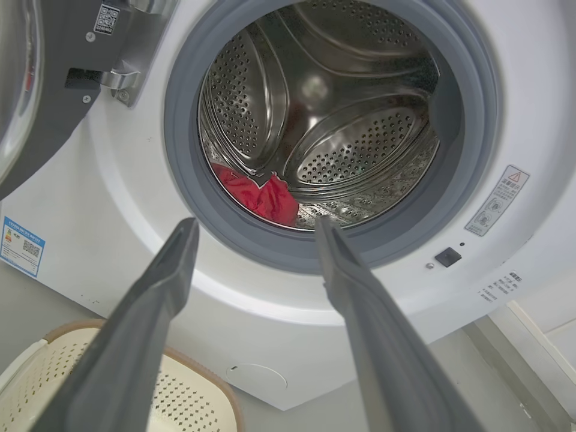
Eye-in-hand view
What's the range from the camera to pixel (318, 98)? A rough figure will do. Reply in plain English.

Somewhere near 64 cm.

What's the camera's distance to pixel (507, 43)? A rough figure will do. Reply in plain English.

It's roughly 25 cm from the lens.

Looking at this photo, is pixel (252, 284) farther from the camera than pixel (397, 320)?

yes

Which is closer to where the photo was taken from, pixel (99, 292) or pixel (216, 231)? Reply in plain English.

Pixel (216, 231) is in front.

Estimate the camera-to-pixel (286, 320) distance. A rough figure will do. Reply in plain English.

Estimated at 44 cm.

